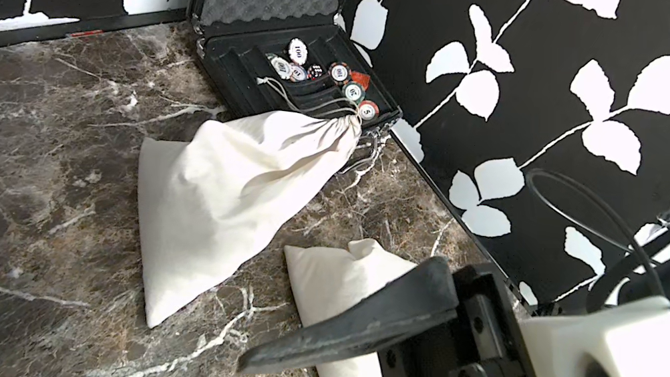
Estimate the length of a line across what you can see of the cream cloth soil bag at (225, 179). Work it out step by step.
Physical size: about 12.6 cm
Endpoints: (195, 134), (267, 243)
Size in pixels = sqrt((267 - 195)^2 + (243 - 134)^2) = 131 px
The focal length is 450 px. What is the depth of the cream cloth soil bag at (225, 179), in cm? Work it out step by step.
Depth = focal length * physical size / size in pixels = 450 * 12.6 / 131 = 43.3 cm
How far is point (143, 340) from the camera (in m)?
0.41
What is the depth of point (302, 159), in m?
0.52
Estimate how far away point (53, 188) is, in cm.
43.8
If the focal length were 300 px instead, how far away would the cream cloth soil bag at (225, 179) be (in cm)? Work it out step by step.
Depth = focal length * physical size / size in pixels = 300 * 12.6 / 131 = 28.9 cm
